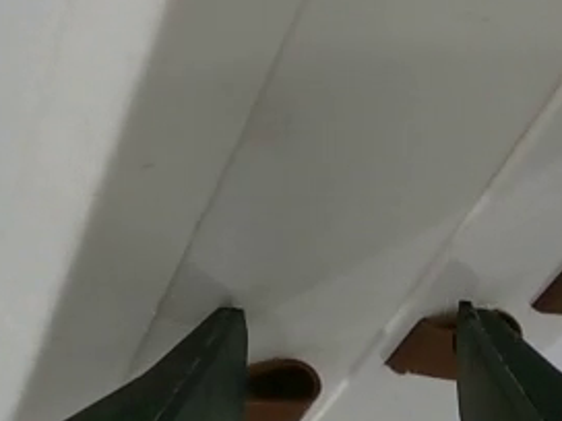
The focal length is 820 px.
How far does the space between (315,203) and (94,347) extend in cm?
4.4

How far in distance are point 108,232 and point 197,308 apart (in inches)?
1.13

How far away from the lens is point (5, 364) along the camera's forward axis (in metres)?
0.15

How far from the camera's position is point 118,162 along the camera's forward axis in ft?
0.37

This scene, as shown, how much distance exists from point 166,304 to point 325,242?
31 mm

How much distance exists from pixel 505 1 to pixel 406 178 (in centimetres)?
3.7

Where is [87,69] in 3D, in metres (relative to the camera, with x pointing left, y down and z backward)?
(0.026, -0.020, -0.116)

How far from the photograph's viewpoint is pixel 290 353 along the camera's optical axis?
0.570 feet

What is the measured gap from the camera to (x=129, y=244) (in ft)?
0.41

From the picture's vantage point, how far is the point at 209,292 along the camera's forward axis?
0.472 feet

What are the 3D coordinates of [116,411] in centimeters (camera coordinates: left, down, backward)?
(1.9, 2.3, -9.7)

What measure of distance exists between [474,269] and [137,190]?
100mm

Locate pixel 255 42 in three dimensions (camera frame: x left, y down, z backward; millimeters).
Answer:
(3, -22, -109)

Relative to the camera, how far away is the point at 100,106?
0.11m

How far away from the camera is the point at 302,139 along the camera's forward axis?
12.7cm

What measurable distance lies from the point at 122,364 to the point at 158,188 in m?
0.04

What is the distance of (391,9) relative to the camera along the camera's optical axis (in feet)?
0.38

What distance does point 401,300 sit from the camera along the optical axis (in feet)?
0.60
